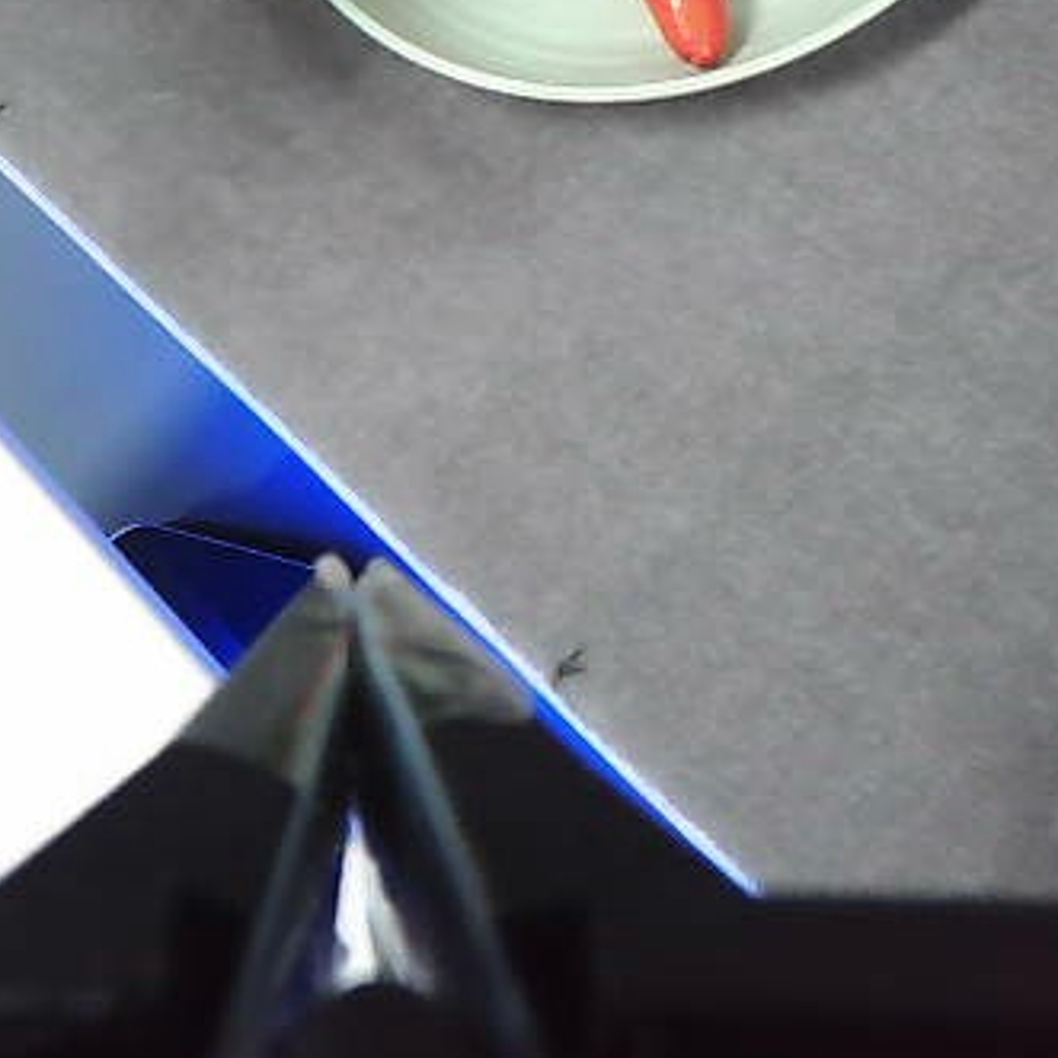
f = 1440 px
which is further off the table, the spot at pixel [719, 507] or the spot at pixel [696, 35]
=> the spot at pixel [696, 35]
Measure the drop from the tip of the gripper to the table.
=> 20.4 cm
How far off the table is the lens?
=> 33.5 cm
